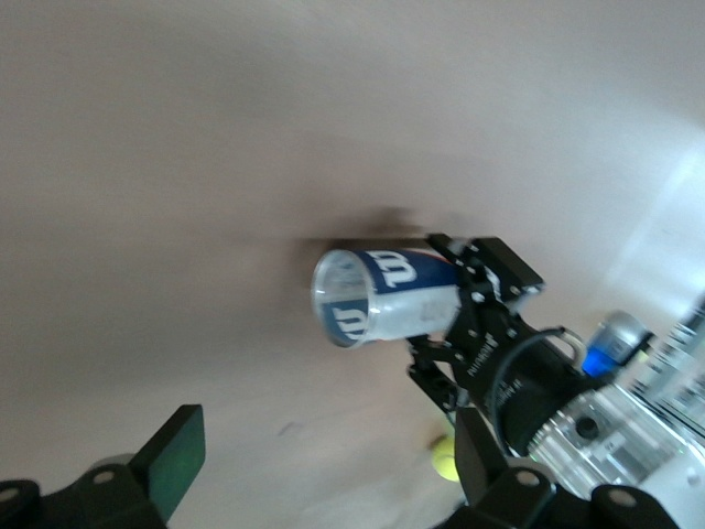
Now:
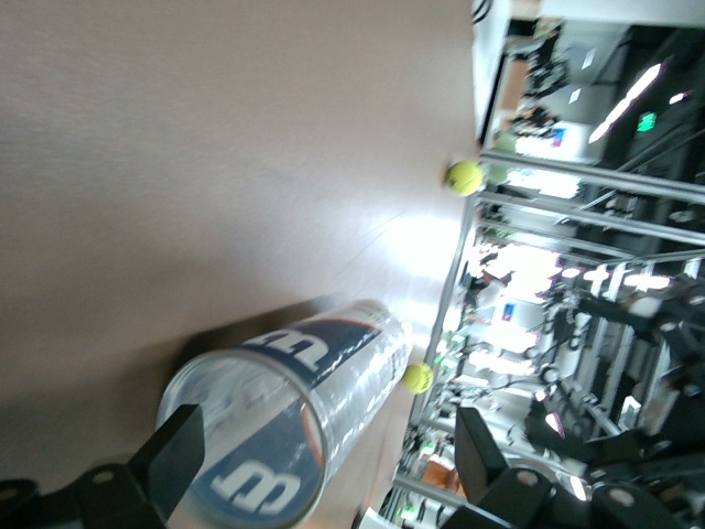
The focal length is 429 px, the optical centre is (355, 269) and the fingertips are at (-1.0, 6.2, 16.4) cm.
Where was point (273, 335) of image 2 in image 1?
[387, 254]
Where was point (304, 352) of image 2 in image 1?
[393, 273]
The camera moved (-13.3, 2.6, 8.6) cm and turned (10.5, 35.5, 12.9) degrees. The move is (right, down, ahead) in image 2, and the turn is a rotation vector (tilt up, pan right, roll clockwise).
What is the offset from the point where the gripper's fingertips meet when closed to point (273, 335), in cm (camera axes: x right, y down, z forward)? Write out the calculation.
Same point in image 1: (387, 254)
Lens distortion: small
Corrected for the turn = (387, 254) rotated by (-10.5, -35.5, -12.9) degrees = (100, 366)
Disparity in x = 100 - 273 = -173 px
Pixels from centre = 100 - 355 = -255 px
Depth = (focal length * move right - pixels from centre * move ahead) / disparity = (429 * (-13.3) - (-255) * 8.6) / (-173) = (-5705.7 - (-2193)) / (-173) = -3512.7 / (-173) = 20.3 cm
Right of the camera = (x - centre x) * depth / focal length = (273 - 355) * 20.3 / 429 = -3.9 cm
Down from the camera = (y - centre y) * depth / focal length = (335 - 269) * 20.3 / 429 = 3.1 cm
Offset = (right, down, depth) - fingertips = (-3.9, 3.1, 20.3) - (-1.0, 6.2, 16.4) = (-2.9, -3.1, 3.9) cm
Between the fingers? no
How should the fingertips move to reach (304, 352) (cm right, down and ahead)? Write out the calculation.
Same point in image 1: (393, 273)
Lens distortion: small
Corrected for the turn = (393, 273) rotated by (-10.5, -35.5, -12.9) degrees = (113, 386)
Disparity in x = 113 - 304 = -191 px
Pixels from centre = 113 - 355 = -242 px
Depth = (focal length * move right - pixels from centre * move ahead) / disparity = (429 * (-13.3) - (-242) * 8.6) / (-191) = (-5705.7 - (-2081.2)) / (-191) = -3624.5 / (-191) = 19.0 cm
Right of the camera = (x - centre x) * depth / focal length = (304 - 355) * 19.0 / 429 = -2.3 cm
Down from the camera = (y - centre y) * depth / focal length = (352 - 269) * 19.0 / 429 = 3.7 cm
Offset = (right, down, depth) - fingertips = (-2.3, 3.7, 19.0) - (-1.0, 6.2, 16.4) = (-1.3, -2.5, 2.6) cm
Between the fingers? no
